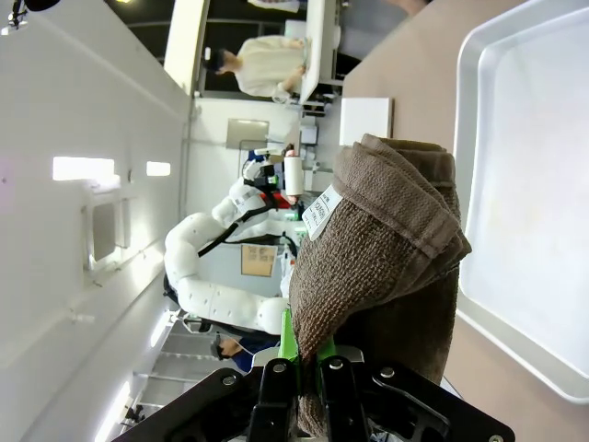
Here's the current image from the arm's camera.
Looking at this photo, what's the depth of the cloth at (x=386, y=267) in millimeters? Just the number.
110
Depth estimate for the spot at pixel (x=22, y=121), please. Answer in millimeters. Just the number.
1842
what is distance between the cloth at (x=386, y=267) and the spot at pixel (x=527, y=118)
Answer in millimeters. Just the number.
328
the depth at the spot at pixel (x=65, y=156) in millimeters? Just the number.
2473
